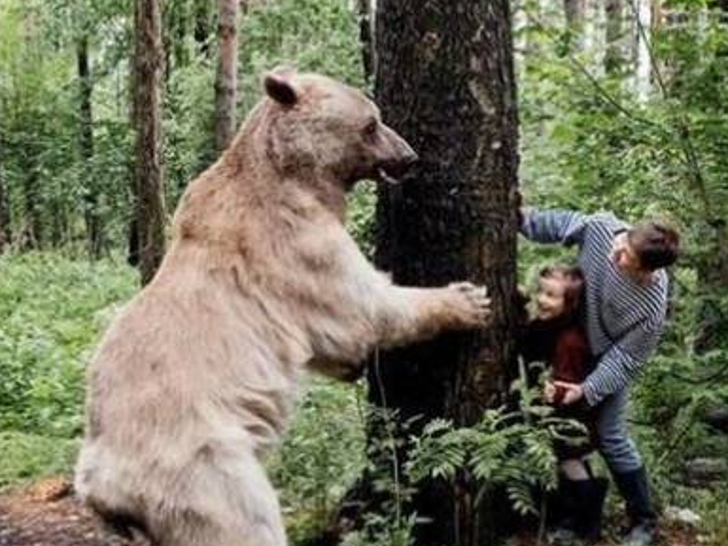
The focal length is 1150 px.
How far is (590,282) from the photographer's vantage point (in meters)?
5.63

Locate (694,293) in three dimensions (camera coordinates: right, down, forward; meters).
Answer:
(1.92, 0.12, 6.84)

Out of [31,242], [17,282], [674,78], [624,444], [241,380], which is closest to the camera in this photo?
[241,380]

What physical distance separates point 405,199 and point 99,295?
12.2 meters

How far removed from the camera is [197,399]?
14.9 feet

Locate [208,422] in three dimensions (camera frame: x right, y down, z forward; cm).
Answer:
(-61, 59, 452)

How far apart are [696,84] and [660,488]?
2391mm

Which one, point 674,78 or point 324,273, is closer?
point 324,273

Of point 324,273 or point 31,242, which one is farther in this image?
point 31,242

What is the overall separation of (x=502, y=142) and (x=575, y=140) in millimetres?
2579

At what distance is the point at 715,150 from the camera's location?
7030mm

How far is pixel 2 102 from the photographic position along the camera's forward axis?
86.3 ft

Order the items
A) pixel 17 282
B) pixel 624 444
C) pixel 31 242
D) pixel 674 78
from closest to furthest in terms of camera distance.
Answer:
pixel 624 444 < pixel 674 78 < pixel 17 282 < pixel 31 242

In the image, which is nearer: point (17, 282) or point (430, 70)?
point (430, 70)

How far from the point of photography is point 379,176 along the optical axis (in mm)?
5101

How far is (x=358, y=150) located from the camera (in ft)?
16.7

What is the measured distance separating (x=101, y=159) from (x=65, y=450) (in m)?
17.8

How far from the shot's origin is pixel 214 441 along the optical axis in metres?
4.46

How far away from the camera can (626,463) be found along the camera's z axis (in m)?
5.65

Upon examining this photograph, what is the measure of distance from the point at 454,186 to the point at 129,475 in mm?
1900

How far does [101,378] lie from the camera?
473 cm

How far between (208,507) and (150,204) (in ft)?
27.8

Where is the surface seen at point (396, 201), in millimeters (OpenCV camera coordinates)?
(147, -332, 5348)
